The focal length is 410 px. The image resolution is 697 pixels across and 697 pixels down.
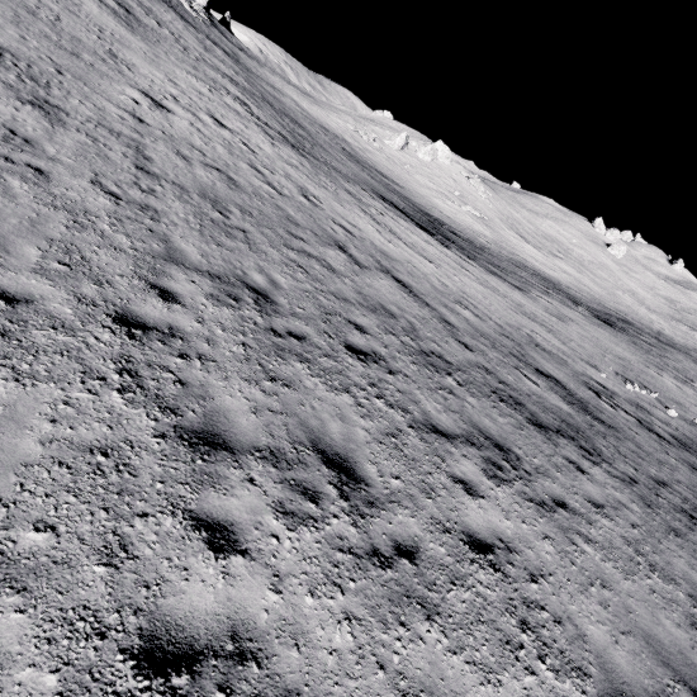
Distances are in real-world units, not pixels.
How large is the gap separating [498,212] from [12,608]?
6105cm

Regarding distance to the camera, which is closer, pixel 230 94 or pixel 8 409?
pixel 8 409

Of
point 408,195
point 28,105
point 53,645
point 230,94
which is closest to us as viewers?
point 53,645

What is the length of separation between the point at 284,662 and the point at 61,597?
185cm

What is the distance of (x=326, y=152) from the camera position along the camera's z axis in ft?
90.2

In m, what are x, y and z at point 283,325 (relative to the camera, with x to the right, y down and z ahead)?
(-1.24, -0.47, 7.72)

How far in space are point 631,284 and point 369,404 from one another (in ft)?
260

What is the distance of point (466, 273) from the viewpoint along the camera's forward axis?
2085cm

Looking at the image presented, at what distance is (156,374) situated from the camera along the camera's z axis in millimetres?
5327

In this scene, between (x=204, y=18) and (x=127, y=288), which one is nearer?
(x=127, y=288)

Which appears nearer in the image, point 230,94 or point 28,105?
point 28,105

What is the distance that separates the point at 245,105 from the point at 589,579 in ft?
87.7

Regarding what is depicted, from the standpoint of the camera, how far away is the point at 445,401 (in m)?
8.57

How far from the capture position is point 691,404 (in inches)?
860

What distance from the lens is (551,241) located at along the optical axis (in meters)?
61.9

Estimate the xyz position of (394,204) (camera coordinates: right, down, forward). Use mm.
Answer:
(3109, -9672, 26707)

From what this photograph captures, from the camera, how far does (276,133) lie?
22.7m

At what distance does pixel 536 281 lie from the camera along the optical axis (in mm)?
33991

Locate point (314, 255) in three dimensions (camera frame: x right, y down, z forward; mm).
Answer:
(-939, -2655, 11364)

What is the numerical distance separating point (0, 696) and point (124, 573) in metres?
0.93

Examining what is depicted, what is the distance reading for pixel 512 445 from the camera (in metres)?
8.49

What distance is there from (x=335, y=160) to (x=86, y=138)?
1974cm

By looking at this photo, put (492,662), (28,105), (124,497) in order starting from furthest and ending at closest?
(28,105), (492,662), (124,497)
